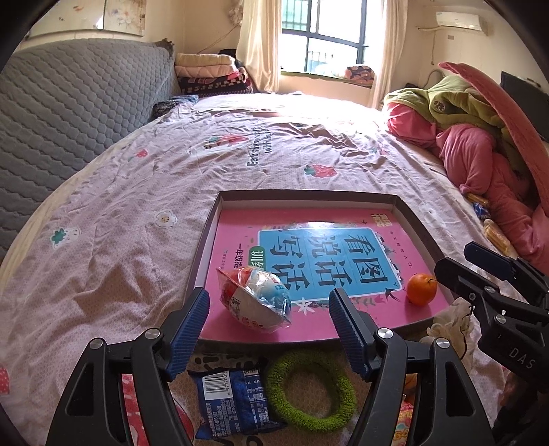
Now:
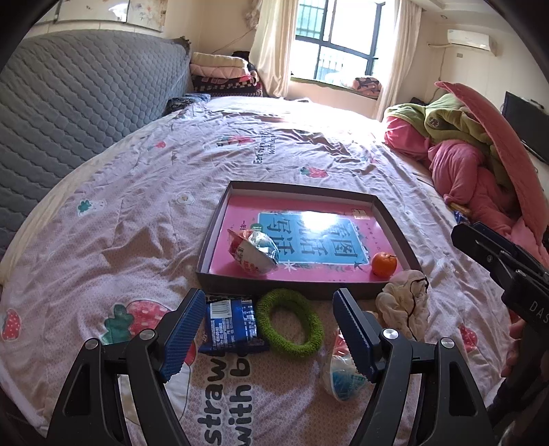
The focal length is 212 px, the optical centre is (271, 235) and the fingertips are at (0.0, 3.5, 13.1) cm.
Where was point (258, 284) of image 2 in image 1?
[264, 348]
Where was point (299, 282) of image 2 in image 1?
[320, 341]
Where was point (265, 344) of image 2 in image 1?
[281, 424]
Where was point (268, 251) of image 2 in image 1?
[275, 304]
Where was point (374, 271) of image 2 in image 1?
[410, 298]
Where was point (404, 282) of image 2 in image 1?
[453, 320]
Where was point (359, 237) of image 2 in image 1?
[385, 251]
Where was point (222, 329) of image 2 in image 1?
[222, 414]
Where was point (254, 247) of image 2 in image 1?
[254, 299]
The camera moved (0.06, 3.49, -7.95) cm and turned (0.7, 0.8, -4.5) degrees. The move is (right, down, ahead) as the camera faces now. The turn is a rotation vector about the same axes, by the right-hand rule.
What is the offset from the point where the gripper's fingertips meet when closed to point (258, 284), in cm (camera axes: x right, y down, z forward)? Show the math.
Same point in image 1: (264, 348)
Lens distortion: too large to triangulate
Estimated depth ~ 22.7 cm
Right of the camera = (x - centre x) * depth / focal length = (258 - 271) * 22.7 / 212 = -1.4 cm
Down from the camera = (y - centre y) * depth / focal length = (284 - 235) * 22.7 / 212 = 5.2 cm
From the fingertips = (right, down, depth) - fingertips = (-1.4, 5.2, 22.7) - (0.0, 3.5, 13.1) = (-1.4, 1.7, 9.6) cm
Between the fingers? no
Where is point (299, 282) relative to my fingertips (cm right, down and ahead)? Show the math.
Same point in image 1: (320, 341)
Lens distortion: too large to triangulate
Estimated depth ~ 22.5 cm
Right of the camera ~ 3.0 cm
Down from the camera ~ 5.2 cm
From the fingertips = (right, down, depth) - fingertips = (3.0, 5.2, 22.5) - (0.0, 3.5, 13.1) = (3.0, 1.7, 9.4) cm
Between the fingers? no
